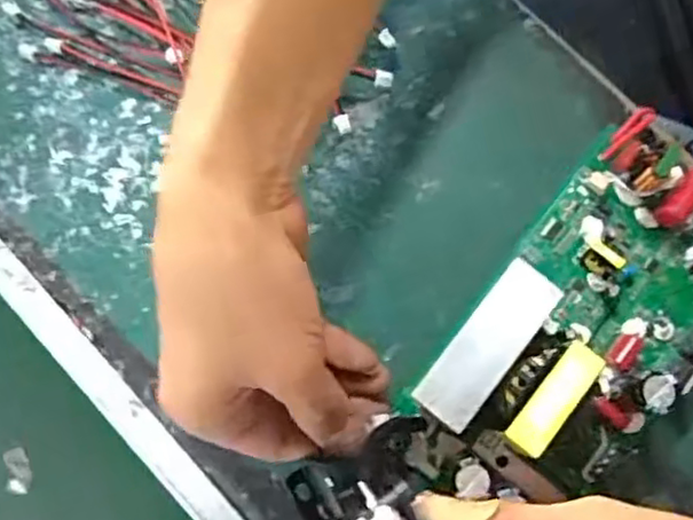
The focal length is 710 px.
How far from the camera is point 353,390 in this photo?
30.2cm

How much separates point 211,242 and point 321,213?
120 millimetres

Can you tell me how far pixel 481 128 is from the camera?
349mm

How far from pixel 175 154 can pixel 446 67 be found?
17.2cm

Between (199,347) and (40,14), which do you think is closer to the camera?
(199,347)

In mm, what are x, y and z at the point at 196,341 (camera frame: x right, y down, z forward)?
(-48, 26, 235)

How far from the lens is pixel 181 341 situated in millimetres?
236

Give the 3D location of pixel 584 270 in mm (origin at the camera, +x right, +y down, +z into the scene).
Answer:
(112, 5, 326)

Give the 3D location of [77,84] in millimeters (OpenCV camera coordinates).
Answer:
(-134, -88, 360)

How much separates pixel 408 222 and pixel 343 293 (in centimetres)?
4.7

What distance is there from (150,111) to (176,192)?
14.2 cm

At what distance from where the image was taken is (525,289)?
0.275 meters

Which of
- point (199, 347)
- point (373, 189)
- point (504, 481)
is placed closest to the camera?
point (199, 347)

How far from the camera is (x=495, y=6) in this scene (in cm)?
36.2

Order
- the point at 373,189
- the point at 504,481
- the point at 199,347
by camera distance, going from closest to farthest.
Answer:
the point at 199,347 < the point at 504,481 < the point at 373,189

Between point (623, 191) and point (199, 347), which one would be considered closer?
point (199, 347)

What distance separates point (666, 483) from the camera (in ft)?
1.033

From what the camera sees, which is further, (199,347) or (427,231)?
(427,231)

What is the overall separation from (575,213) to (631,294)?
46mm

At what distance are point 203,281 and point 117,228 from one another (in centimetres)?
13.7

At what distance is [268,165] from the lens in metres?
0.245

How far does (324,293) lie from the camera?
334 mm

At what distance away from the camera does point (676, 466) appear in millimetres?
316
